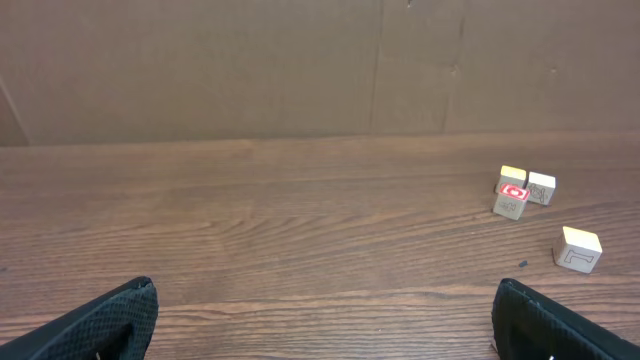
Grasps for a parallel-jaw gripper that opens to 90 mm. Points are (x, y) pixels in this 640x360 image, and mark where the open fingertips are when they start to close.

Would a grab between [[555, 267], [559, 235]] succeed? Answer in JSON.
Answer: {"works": true}

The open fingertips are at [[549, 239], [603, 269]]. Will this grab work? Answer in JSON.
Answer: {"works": true}

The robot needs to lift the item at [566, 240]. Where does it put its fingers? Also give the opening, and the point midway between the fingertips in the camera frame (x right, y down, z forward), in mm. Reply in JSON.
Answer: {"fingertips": [[542, 246], [603, 263]], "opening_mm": 53, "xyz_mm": [260, 77, 334]}

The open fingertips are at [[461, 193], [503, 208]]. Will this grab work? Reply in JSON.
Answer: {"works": false, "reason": "finger_hits_object"}

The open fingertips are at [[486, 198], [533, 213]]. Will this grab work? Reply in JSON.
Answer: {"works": true}

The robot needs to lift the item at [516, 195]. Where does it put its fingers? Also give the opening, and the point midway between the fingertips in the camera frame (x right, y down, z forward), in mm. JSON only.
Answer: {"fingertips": [[487, 198], [532, 215]], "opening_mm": 53, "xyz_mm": [238, 33, 408]}

